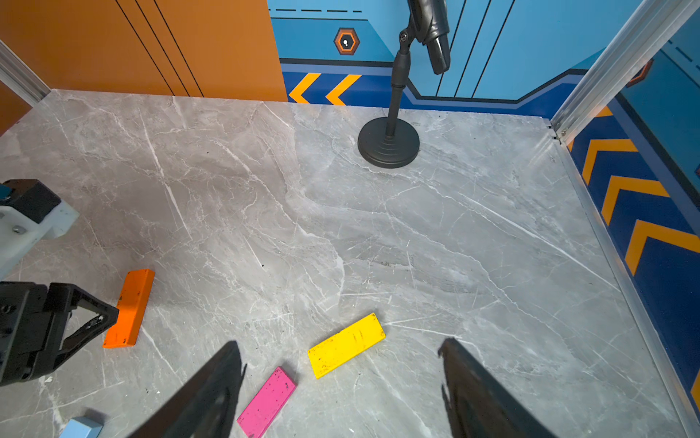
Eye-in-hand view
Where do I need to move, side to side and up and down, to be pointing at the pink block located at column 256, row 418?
9.1 cm left and 20.5 cm down, roughly.
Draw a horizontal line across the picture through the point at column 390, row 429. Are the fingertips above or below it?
The fingertips appear above the point at column 390, row 429 in the picture.
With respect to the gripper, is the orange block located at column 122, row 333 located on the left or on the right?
It's left for the orange block located at column 122, row 333.
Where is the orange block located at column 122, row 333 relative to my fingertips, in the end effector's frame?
In the end effector's own frame, reaching the orange block located at column 122, row 333 takes a move of 27.2 cm left, 16.9 cm down and 14.3 cm forward.
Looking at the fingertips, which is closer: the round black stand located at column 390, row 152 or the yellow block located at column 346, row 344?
Nearer: the yellow block
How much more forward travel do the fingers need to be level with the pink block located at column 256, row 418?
7.7 cm.
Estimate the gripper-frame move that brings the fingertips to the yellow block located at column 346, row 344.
It's 0.3 cm right, 16.8 cm down and 13.1 cm forward.
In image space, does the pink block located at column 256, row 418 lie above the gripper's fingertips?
No.
